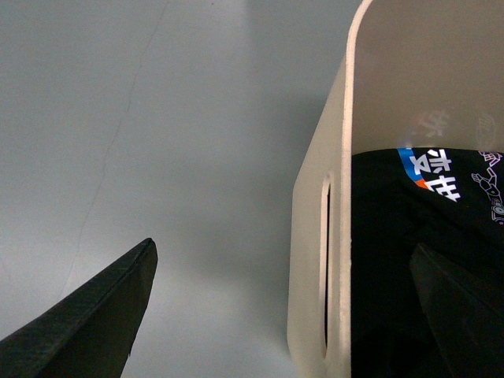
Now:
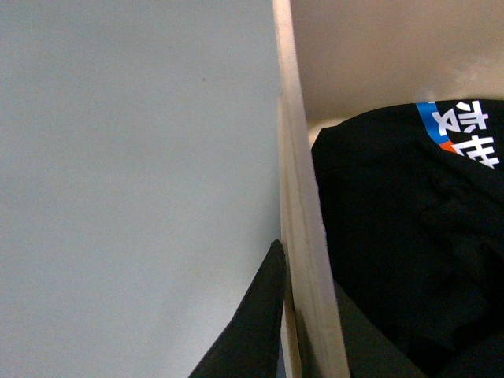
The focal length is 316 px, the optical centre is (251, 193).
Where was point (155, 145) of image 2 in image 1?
[183, 206]
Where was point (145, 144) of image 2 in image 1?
[170, 205]
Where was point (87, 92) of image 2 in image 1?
[96, 133]
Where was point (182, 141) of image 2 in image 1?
[216, 203]
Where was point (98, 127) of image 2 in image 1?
[109, 179]
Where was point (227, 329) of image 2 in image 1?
on the gripper
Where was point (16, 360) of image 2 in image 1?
out of view
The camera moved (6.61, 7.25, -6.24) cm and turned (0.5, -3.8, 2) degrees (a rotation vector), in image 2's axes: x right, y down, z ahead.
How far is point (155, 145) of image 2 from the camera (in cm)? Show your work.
Same point in image 1: (183, 206)
Lens distortion: small
Without the rotation = (183, 206) rotated by (-0.5, 3.8, -2) degrees = (205, 211)
Disparity in y = 211 - 145 = 66 px
Pixels from centre = 211 - 193 = 18 px
Depth = (focal length · move down - pixels from centre · move ahead) / disparity = (316 · 7.25 - 18 · (-6.24)) / 66 = (2291 - (-112.32)) / 66 = 2403.32 / 66 = 36.4 cm
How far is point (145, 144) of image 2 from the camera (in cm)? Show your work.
Same point in image 1: (170, 205)
Lens distortion: small
Without the rotation = (170, 205) rotated by (-0.5, 3.8, -2) degrees = (192, 210)
Disparity in y = 210 - 144 = 66 px
Pixels from centre = 210 - 193 = 17 px
Depth = (focal length · move down - pixels from centre · move ahead) / disparity = (316 · 7.25 - 17 · (-6.24)) / 66 = (2291 - (-106.08)) / 66 = 2397.08 / 66 = 36.3 cm
